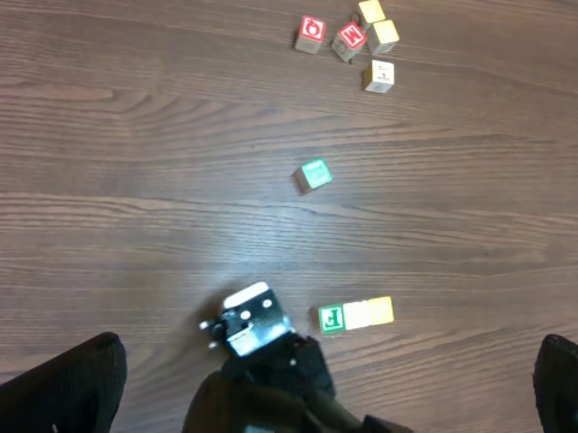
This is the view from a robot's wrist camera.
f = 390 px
**Pulling the whitish block at column 383, row 34 toward the side edge of the photo it's closest to: right or left?
1: left
2: right**
2

**Sweeping your gaze up the frame from its lower edge, which would you notice first, the pale wooden block at column 379, row 72 or the green-faced block at column 313, row 175?
1: the pale wooden block
2: the green-faced block**
2

**If the photo were rotated a quarter turn clockwise, would the whitish block at column 383, row 34 end up nearer the top or bottom?
1: top
2: bottom**
2

**After applying np.flipud to the image, which would appear lower, the green block at column 331, row 313 or the whitish block at column 383, row 34?
1: the green block
2: the whitish block**
2

